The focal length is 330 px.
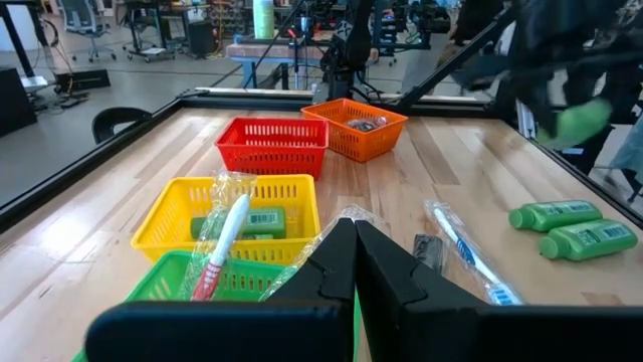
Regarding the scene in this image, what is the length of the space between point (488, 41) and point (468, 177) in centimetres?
33.9

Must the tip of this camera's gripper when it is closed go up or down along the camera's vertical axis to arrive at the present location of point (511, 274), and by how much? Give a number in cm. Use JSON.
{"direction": "down", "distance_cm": 6.9}

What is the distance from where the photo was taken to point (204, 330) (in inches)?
1.33

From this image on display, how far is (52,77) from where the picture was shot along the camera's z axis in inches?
140.09

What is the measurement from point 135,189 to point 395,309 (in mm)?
467

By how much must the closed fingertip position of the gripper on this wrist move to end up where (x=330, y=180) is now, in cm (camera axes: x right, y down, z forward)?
(-0.1, -2.4, 36.1)

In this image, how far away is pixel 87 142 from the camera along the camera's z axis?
8.693 feet

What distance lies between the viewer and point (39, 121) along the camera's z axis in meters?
3.07

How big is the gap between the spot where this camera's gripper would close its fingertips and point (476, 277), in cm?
24.9

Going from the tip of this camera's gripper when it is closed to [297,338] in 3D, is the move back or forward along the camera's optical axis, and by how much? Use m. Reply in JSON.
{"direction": "back", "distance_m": 0.076}

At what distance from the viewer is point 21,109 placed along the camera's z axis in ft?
9.47

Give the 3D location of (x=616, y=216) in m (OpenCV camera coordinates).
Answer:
(0.364, 0.041, 0.399)

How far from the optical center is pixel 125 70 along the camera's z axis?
4665mm

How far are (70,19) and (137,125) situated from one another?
5280 mm

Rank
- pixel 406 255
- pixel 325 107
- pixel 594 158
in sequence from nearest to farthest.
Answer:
pixel 406 255 → pixel 325 107 → pixel 594 158

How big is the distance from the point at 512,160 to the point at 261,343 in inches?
23.72

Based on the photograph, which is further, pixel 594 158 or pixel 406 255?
pixel 594 158

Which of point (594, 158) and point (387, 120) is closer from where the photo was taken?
point (387, 120)

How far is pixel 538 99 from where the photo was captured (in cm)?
36.7

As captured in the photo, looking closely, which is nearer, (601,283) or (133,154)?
(601,283)

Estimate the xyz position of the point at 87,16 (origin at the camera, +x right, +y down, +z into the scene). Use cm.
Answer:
(-326.0, -231.3, 445.3)

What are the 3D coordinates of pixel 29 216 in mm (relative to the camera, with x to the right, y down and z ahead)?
(-350, 39, 383)

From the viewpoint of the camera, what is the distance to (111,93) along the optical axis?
388.0 centimetres

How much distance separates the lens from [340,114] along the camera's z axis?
63.2cm

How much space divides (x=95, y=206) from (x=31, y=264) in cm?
10.3

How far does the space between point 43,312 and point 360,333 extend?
263 millimetres

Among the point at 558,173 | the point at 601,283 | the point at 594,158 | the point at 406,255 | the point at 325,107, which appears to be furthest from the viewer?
the point at 594,158
